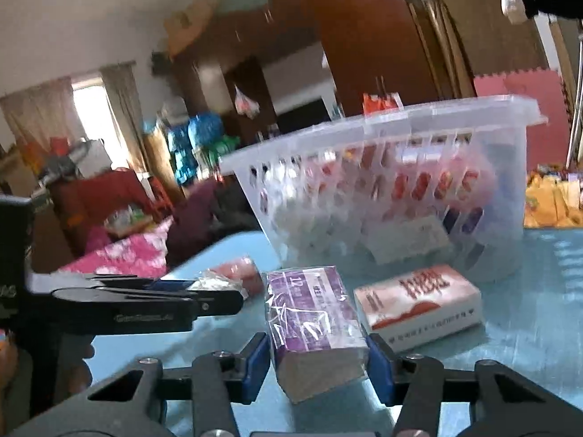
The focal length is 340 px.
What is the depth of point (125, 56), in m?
2.918
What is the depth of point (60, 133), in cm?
247.5
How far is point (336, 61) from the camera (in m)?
2.219
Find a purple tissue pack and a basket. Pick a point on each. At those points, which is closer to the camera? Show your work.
Purple tissue pack: pixel (320, 349), depth ≈ 11.6 cm
Basket: pixel (342, 192), depth ≈ 25.3 cm
Compare the depths: 11.6 < 25.3
Answer: purple tissue pack
